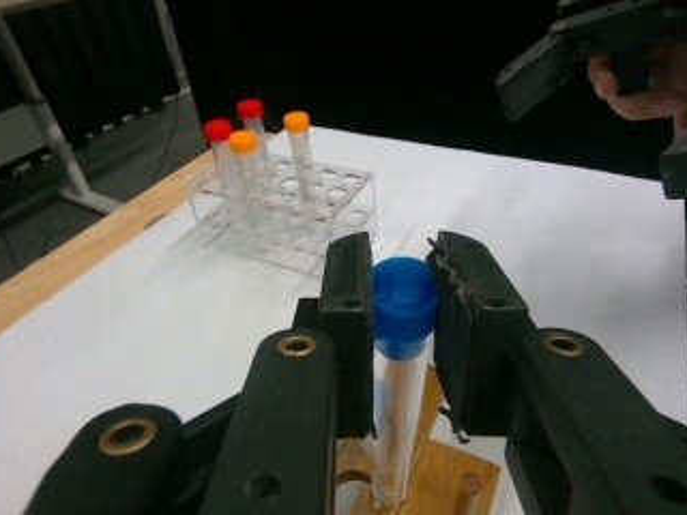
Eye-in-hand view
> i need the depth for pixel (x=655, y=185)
485 mm.
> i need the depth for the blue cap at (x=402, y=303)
91 mm.
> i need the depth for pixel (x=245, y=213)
424 mm.
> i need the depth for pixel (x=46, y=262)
506 mm.
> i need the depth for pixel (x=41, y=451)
309 mm.
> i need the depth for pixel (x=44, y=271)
493 mm.
